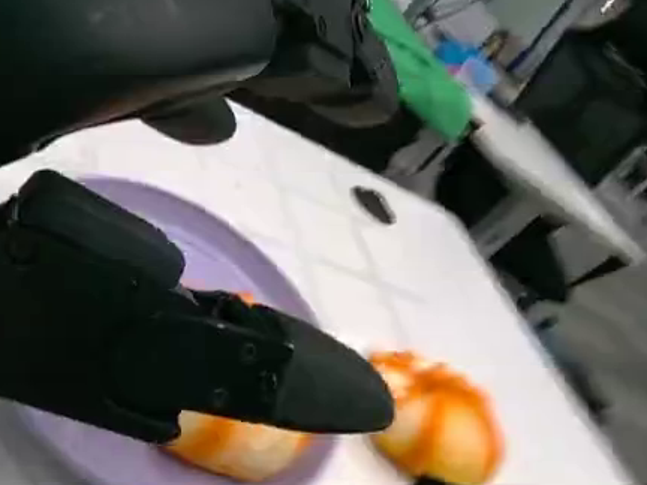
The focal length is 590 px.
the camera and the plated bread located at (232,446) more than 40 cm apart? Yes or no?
no

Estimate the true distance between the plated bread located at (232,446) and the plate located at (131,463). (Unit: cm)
4.4

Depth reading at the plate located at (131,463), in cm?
25.0

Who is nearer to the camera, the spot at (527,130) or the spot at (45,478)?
spot at (45,478)

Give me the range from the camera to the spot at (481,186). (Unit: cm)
165.3

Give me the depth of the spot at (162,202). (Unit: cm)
34.7

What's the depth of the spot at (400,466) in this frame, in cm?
37.9

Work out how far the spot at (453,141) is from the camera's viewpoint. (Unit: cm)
102.4

